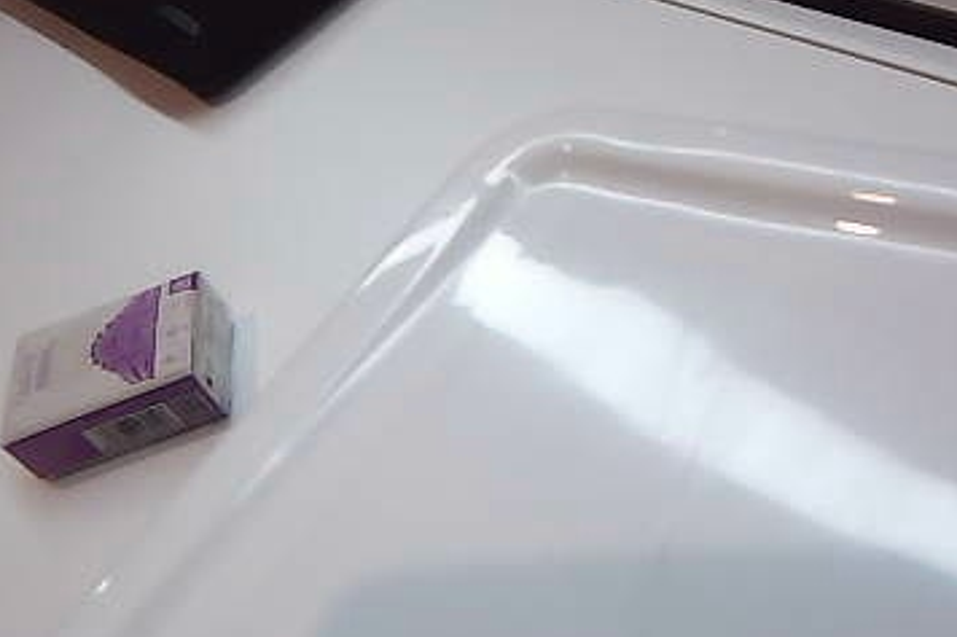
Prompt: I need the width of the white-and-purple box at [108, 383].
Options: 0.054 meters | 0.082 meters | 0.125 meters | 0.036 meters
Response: 0.054 meters

